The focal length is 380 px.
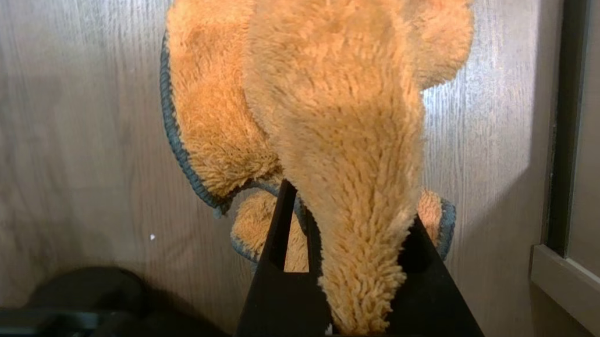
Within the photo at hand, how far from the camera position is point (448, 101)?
20.65 inches

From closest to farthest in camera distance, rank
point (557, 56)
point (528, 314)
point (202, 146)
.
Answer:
1. point (202, 146)
2. point (557, 56)
3. point (528, 314)

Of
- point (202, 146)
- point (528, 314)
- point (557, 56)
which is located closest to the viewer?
point (202, 146)

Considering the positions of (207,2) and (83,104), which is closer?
(207,2)

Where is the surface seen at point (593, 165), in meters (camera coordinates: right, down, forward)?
(0.365, -0.003, 0.449)

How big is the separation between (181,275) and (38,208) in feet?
0.800

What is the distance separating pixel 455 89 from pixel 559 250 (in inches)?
10.64

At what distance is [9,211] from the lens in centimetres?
57.4

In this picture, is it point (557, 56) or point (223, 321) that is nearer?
point (557, 56)

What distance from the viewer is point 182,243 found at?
0.574m

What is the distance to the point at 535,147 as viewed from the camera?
53.5 centimetres

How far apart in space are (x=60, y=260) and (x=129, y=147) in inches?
8.82

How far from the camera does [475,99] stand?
52.3 centimetres

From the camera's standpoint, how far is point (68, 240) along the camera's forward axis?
0.580m

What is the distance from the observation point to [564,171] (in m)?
0.502

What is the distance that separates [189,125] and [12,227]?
0.642m

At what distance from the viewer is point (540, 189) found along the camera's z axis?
54.8 cm

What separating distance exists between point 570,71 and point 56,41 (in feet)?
2.338

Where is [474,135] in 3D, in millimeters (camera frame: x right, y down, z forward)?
(253, -49, 533)

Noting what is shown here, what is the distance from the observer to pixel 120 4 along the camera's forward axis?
20.01 inches

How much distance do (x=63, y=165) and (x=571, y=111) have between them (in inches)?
28.80

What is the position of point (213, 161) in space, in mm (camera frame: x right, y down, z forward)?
(-26, -2, 111)

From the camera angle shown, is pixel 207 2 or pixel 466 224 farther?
pixel 466 224
